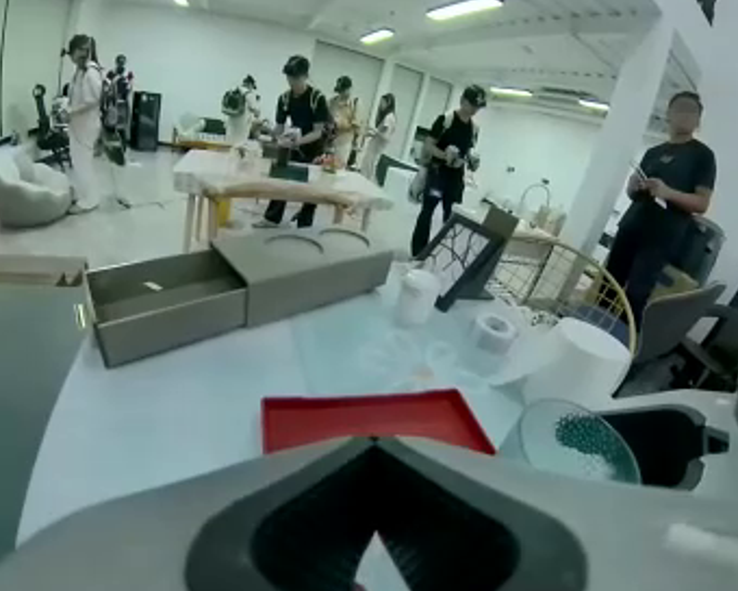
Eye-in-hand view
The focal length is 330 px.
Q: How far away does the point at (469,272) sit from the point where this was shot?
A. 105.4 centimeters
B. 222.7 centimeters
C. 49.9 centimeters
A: C
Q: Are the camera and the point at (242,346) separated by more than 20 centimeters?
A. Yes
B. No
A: A
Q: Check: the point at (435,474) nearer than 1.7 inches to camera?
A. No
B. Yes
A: A
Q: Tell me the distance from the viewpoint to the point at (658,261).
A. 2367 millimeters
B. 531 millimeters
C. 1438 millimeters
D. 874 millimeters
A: C
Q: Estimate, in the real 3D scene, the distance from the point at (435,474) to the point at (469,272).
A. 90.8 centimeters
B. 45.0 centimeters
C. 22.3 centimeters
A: B
